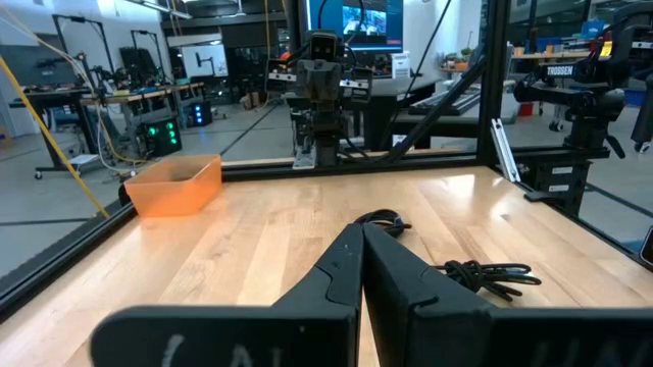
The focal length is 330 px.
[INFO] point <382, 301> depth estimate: 80 millimeters
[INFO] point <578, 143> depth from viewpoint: 771 millimeters
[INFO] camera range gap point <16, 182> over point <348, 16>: 2460 millimeters
